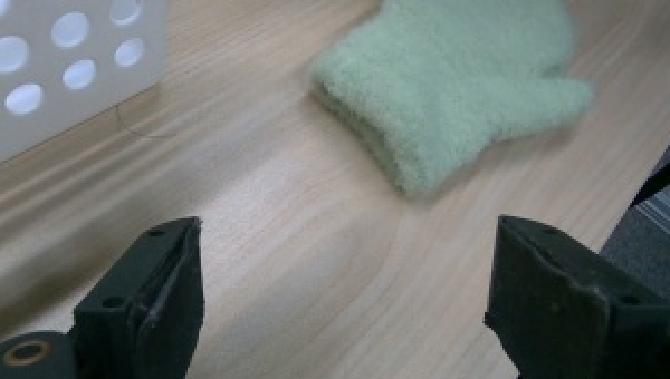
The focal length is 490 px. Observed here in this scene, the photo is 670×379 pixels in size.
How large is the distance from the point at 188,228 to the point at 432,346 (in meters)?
0.079

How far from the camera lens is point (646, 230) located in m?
1.002

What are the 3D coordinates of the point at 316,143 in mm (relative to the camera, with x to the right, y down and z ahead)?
(-7, -15, 161)

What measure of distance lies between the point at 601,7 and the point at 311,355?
240mm

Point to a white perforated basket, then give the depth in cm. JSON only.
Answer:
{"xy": [5, 52], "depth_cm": 10.2}

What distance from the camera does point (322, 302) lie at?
0.433ft

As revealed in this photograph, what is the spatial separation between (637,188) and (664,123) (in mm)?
47

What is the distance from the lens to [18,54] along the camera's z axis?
10.5 centimetres

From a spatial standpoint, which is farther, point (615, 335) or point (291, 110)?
point (291, 110)

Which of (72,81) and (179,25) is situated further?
(179,25)

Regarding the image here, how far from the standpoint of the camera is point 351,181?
15.7 centimetres

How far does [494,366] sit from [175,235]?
3.91 inches

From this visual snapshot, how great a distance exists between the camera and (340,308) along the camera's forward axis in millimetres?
133

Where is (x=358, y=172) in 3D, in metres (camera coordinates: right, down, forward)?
(0.007, -0.005, 0.160)

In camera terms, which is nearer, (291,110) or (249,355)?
(249,355)

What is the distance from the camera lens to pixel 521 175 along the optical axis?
0.592ft

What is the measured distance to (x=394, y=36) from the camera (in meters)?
0.165

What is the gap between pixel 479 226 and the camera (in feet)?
0.533
